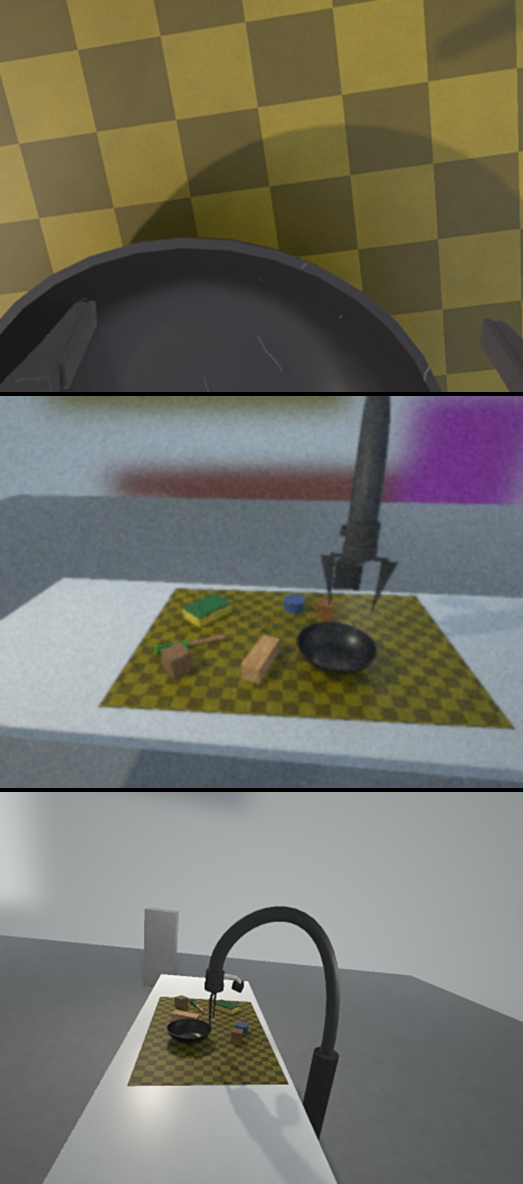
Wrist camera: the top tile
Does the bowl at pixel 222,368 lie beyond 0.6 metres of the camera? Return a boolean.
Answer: False
